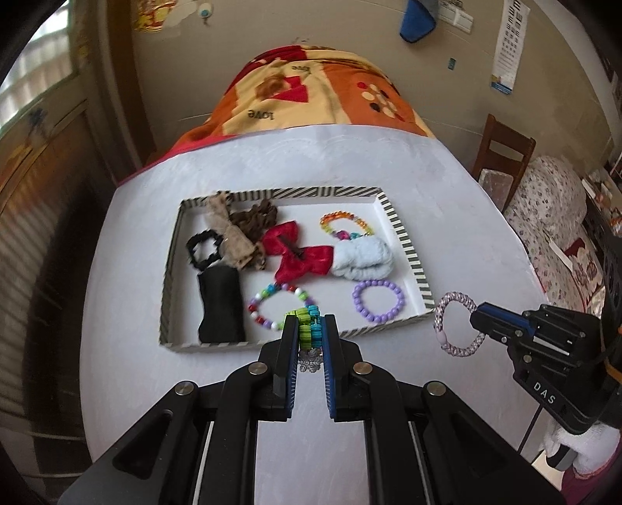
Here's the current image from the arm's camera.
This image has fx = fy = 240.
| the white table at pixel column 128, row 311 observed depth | 10.1 inches |
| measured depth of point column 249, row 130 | 16.0 inches |
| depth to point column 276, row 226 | 13.6 inches |
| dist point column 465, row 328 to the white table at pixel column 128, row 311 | 19.1 inches |
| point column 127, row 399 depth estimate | 7.6 inches |
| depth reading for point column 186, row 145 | 14.6 inches |
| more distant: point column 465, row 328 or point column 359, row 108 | point column 359, row 108 |
